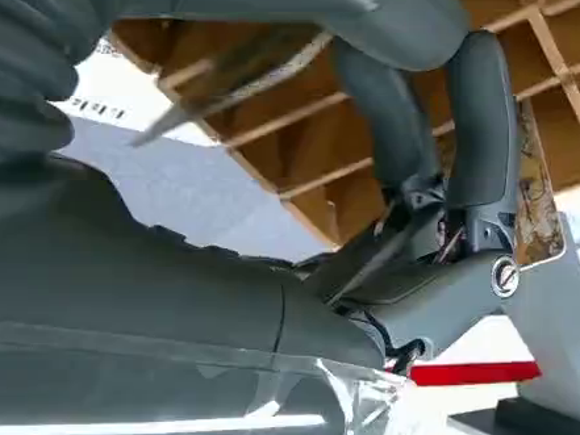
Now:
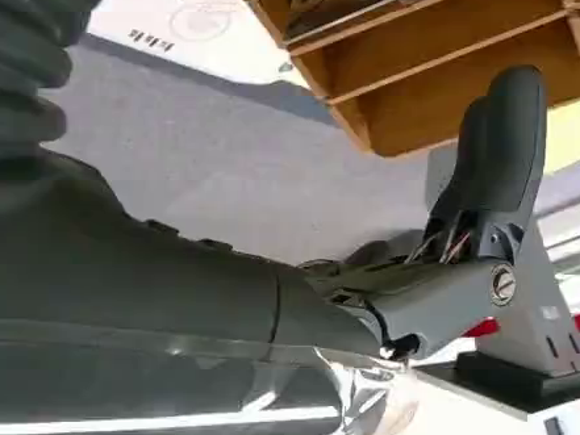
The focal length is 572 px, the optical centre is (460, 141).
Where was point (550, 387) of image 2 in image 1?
out of view
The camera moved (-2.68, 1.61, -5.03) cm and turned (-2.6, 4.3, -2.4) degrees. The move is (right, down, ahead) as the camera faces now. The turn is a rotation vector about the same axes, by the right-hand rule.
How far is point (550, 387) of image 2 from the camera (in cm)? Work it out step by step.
Same point in image 1: out of view, so can't triangulate
Depth by eye ≈ 101.7 cm
